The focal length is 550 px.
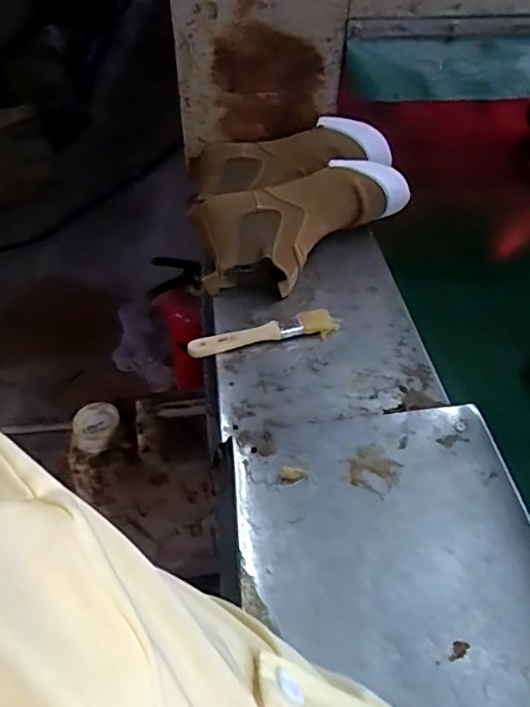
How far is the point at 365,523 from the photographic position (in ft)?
1.469

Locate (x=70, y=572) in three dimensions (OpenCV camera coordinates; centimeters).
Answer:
(-4.6, 5.2, 13.4)

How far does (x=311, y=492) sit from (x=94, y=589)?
1.158ft

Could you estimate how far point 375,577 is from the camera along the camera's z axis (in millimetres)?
419

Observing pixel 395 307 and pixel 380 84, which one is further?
pixel 380 84

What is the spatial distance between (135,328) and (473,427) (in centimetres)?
130.6

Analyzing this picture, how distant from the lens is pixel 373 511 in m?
0.454

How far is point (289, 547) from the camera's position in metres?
0.441

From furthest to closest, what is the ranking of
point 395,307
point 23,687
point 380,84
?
point 380,84
point 395,307
point 23,687

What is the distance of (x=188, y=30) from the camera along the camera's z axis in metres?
0.757

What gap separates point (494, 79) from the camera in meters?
0.820

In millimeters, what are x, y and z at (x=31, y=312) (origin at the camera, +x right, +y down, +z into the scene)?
(-695, -122, 1646)

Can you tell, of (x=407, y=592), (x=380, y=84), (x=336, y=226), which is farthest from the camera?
(x=380, y=84)

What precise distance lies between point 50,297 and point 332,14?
4.042 feet

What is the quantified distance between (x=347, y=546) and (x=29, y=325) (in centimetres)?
143.4

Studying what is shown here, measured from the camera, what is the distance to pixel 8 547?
131 mm

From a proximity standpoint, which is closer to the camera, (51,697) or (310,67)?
(51,697)

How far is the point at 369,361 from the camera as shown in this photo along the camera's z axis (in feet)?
1.976

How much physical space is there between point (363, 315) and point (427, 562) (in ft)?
1.033

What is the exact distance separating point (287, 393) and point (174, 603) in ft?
1.323

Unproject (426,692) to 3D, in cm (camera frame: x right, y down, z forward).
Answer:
(10.5, 22.1, 36.9)

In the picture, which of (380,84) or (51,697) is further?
(380,84)

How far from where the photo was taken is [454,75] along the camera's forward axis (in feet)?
2.658
